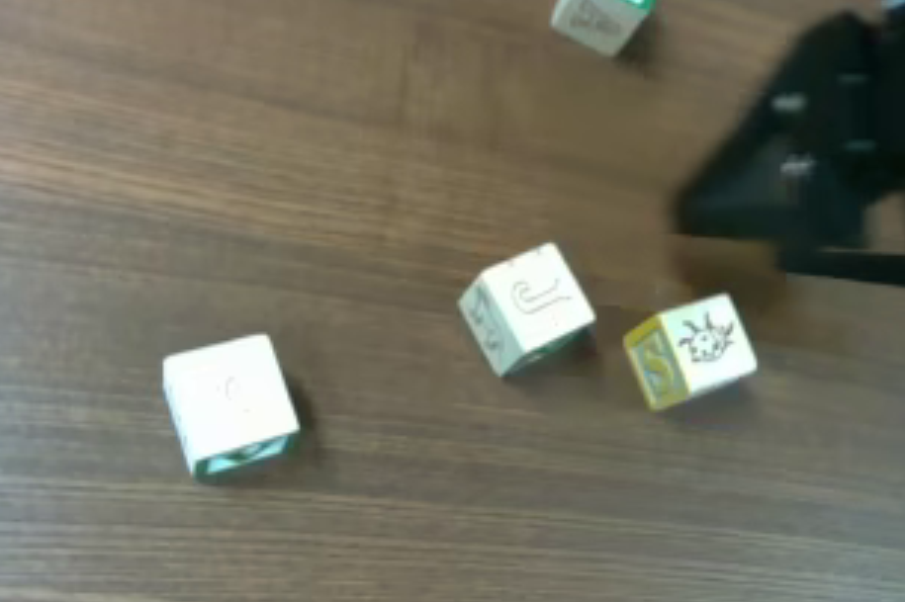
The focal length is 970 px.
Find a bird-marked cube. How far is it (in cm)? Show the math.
Position in the image: (689, 348)
Endpoints: (637, 370), (743, 331)
Span in pixels = √((743 − 637)² + (370 − 331)²) = 113 px
Actual span ≈ 4.0 cm
Depth = focal length × actual span / span in pixels = 970 × 4.0 / 113 = 34.3 cm
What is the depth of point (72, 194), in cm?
29.7
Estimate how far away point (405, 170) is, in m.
0.341
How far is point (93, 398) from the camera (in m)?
0.282
